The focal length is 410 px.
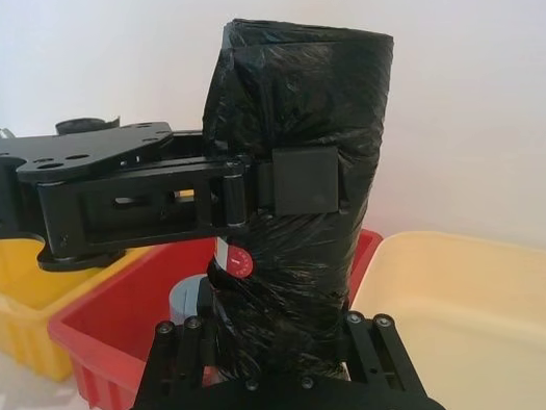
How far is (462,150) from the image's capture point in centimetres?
41.9

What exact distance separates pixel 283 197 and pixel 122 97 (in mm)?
484

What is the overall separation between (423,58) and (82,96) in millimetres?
444

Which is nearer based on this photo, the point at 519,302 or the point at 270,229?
the point at 270,229

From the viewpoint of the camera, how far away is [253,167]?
11.2 centimetres

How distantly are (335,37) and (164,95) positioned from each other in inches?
17.35

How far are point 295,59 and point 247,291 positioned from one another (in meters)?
0.071

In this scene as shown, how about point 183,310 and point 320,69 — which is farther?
point 183,310

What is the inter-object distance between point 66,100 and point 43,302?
0.317m

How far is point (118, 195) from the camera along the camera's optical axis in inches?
4.02

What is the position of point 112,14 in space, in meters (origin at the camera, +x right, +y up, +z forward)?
(-0.198, 0.237, 0.490)

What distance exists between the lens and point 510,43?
1.180 ft

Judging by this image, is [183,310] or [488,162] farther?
[488,162]

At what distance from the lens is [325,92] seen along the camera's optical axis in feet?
0.337

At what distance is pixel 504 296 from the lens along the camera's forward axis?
0.357 m

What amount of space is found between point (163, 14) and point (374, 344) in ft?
1.477

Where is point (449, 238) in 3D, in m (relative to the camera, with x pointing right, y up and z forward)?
(0.153, -0.029, 0.361)

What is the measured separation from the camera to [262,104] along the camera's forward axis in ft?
0.344

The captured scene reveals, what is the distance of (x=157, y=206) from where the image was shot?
10.6cm

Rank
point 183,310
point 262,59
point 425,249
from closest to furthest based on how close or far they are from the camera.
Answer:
1. point 262,59
2. point 183,310
3. point 425,249

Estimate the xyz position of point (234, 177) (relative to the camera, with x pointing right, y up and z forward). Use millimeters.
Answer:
(-11, 8, 112)

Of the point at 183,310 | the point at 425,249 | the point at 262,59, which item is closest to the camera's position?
the point at 262,59

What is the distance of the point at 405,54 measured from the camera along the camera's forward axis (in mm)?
407
